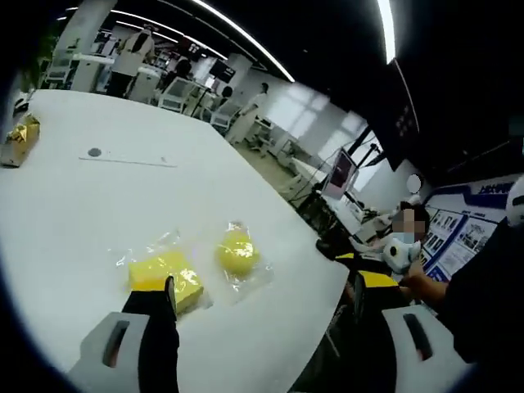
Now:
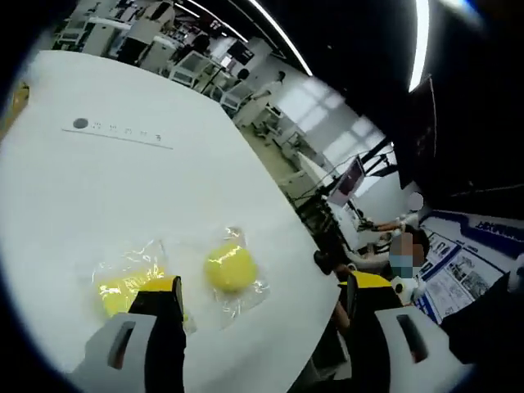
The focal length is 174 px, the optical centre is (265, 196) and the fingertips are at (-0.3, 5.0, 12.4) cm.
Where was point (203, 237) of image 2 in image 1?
[210, 232]
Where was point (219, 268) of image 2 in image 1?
[227, 254]
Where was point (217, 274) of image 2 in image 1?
[226, 259]
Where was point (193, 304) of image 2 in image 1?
[207, 283]
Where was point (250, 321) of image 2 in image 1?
[261, 298]
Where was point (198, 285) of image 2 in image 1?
[210, 267]
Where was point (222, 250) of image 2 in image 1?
[228, 239]
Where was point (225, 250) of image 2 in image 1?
[231, 239]
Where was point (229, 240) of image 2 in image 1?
[233, 231]
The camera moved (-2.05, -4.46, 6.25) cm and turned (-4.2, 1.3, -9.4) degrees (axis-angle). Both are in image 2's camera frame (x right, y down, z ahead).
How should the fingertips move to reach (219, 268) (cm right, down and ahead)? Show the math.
In image 1: (227, 254)
Lens distortion: too large to triangulate
Estimated depth ~ 22.6 cm
Right of the camera ~ -6.5 cm
Down from the camera ~ 10.3 cm
From the fingertips = (right, down, depth) - fingertips = (-6.5, 10.3, 22.6) - (-0.3, 5.0, 12.4) = (-6.2, 5.3, 10.2) cm
Between the fingers? no
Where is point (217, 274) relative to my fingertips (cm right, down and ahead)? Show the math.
In image 1: (226, 259)
Lens distortion: too large to triangulate
Estimated depth ~ 22.7 cm
Right of the camera ~ -7.0 cm
Down from the camera ~ 11.3 cm
From the fingertips = (right, down, depth) - fingertips = (-7.0, 11.3, 22.7) - (-0.3, 5.0, 12.4) = (-6.7, 6.3, 10.3) cm
Between the fingers? no
